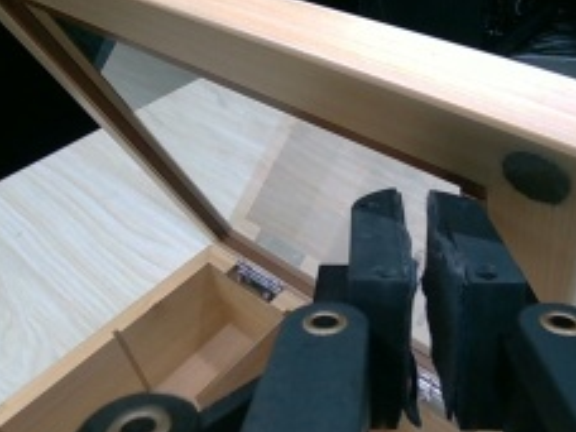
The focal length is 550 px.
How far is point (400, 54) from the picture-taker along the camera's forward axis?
0.296 feet

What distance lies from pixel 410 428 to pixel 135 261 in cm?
27.2

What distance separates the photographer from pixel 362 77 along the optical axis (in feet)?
0.295

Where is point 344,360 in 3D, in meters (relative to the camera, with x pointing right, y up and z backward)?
(0.007, -0.016, -0.063)

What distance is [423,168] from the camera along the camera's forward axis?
110 millimetres

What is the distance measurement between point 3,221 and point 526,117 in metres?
0.545

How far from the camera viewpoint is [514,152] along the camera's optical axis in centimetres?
8.1

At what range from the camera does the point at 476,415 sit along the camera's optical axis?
0.076 meters

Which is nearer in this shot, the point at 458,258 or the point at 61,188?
the point at 458,258

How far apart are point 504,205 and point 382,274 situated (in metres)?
0.033

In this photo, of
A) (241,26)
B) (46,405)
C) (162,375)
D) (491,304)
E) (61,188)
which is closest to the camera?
(491,304)

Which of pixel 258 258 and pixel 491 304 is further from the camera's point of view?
pixel 258 258

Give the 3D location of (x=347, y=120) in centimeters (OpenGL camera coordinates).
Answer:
(1.3, 2.0, -11.4)

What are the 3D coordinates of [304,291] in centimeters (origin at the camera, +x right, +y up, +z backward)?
(1.1, -4.5, -33.3)

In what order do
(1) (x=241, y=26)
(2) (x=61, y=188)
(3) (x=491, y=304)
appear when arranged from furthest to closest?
(2) (x=61, y=188) → (1) (x=241, y=26) → (3) (x=491, y=304)

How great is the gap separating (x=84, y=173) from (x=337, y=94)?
20.45 inches

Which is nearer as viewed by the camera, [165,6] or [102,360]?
[165,6]

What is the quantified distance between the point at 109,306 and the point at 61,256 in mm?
80

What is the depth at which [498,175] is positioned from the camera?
8.8cm

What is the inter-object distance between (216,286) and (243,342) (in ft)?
0.161

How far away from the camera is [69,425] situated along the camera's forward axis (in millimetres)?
331

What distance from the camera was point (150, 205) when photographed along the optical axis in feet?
1.729

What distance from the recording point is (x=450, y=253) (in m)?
0.079
